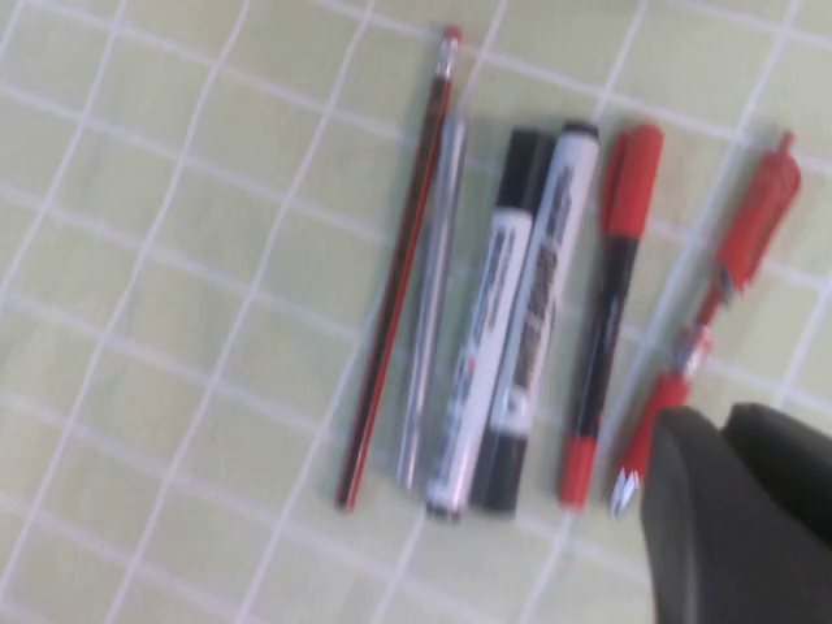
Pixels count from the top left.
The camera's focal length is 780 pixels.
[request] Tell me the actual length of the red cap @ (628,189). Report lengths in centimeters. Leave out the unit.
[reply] 3.9
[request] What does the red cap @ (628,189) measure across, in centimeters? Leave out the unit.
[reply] 1.7
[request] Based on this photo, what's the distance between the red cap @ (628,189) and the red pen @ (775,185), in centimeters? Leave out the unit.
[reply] 4.7
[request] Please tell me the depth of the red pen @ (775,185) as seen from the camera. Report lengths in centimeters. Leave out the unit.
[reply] 26.5
